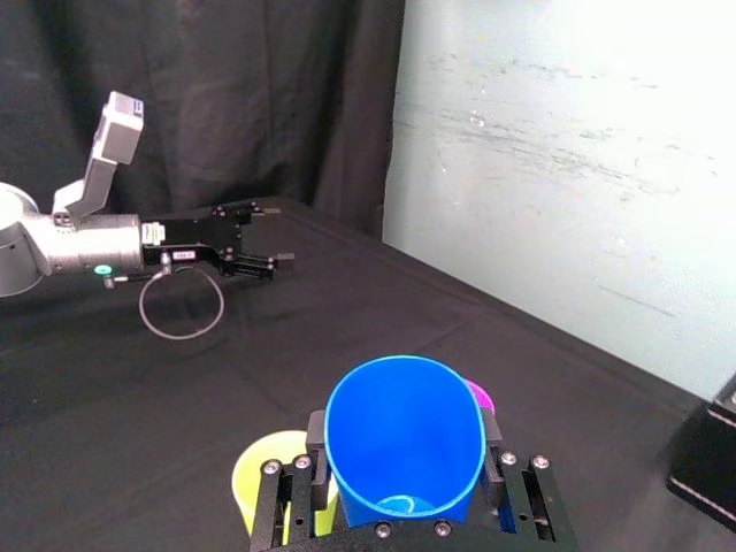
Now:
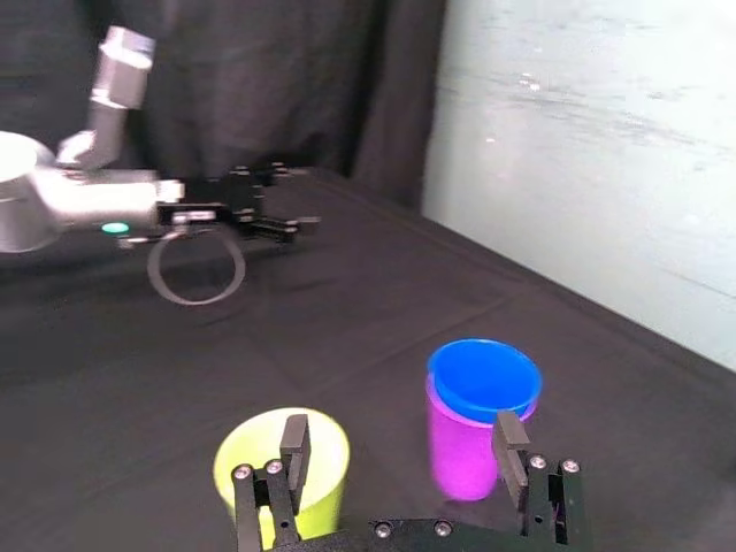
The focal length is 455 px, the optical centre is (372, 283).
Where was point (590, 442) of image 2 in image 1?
[543, 446]
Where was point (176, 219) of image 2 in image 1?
[163, 260]
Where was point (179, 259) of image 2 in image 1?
[156, 293]
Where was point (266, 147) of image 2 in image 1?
[231, 179]
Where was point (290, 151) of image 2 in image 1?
[255, 181]
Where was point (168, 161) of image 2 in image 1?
[135, 196]
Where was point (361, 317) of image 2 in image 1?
[335, 344]
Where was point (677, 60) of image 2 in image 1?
[602, 106]
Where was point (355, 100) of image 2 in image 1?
[317, 134]
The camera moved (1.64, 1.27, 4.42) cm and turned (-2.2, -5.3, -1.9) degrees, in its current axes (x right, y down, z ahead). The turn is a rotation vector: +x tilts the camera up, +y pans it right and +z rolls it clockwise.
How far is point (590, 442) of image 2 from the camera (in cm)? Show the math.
In image 1: (543, 446)
Lens distortion: small
Corrected for the turn = (543, 446) rotated by (2.2, 5.3, 1.9) degrees = (585, 439)
Parallax in x = 585 - 590 = -5 px, too small to triangulate
Estimated depth ≈ 34.3 cm
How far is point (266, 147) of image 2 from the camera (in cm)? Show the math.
In image 1: (231, 179)
Lens distortion: small
Corrected for the turn = (231, 179) rotated by (2.2, 5.3, 1.9) degrees = (279, 159)
Parallax in x = 279 - 266 = 13 px
Pixels from centre = 279 - 372 = -93 px
Depth = (focal length × move right - pixels from centre × move ahead) / parallax = (455 × 1.64 - (-93) × 4.42) / 13 = (746.2 - (-411.06)) / 13 = 1157.26 / 13 = 89.0 cm
